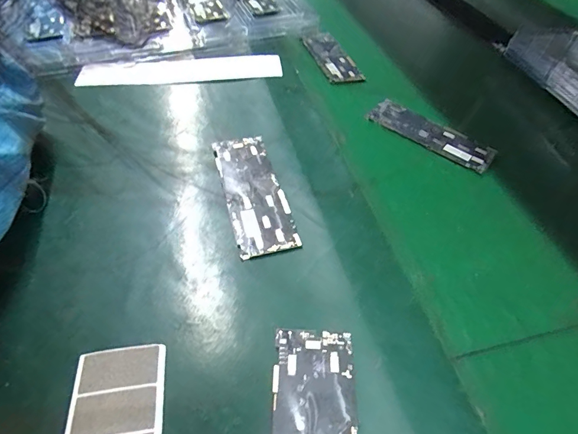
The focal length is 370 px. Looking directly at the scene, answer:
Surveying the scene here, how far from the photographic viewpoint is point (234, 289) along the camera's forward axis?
0.808 feet

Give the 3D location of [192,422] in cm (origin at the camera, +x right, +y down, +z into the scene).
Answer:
(-4.9, 10.6, 19.2)

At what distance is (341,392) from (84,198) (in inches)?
9.44

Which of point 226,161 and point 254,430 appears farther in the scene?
point 226,161

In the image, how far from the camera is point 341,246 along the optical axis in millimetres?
266

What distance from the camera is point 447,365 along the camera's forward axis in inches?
8.50

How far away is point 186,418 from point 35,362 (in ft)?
0.30

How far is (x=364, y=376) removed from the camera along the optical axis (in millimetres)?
207

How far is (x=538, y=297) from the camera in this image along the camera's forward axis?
25.8 cm

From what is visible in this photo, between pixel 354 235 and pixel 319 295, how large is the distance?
57mm

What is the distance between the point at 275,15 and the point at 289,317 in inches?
16.30

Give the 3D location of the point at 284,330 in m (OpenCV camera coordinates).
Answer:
(-0.003, 0.067, 0.223)

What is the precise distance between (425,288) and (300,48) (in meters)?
0.35

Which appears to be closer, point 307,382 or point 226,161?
point 307,382

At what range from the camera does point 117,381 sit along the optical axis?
0.658 feet

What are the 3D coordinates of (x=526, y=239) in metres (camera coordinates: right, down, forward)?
(0.187, 0.017, 0.295)

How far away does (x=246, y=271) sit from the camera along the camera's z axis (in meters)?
0.25

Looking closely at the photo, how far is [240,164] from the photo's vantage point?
1.030ft

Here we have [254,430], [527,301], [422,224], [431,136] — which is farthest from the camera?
[431,136]

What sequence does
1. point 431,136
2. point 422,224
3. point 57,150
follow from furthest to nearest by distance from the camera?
point 431,136 → point 57,150 → point 422,224

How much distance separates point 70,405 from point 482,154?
37.0 centimetres

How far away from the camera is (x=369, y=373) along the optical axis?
20.8 centimetres

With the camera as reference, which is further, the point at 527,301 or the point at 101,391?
the point at 527,301
